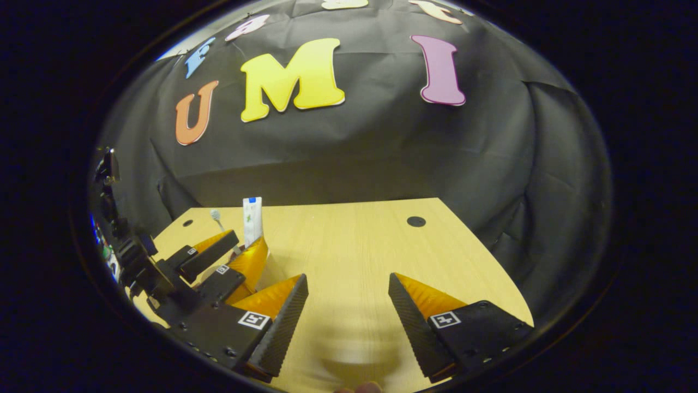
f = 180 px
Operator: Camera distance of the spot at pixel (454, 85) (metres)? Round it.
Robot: Somewhere near 0.34 m.
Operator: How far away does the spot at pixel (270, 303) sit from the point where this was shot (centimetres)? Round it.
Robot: It's roughly 9 cm from the lens.
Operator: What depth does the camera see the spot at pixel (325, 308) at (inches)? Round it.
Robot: It's roughly 9 in from the lens.
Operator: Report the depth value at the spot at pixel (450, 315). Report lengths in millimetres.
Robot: The camera is 62 mm from the spot at pixel (450, 315).
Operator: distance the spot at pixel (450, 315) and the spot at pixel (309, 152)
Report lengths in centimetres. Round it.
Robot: Roughly 52 cm.
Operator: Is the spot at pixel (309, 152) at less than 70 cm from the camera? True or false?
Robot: true
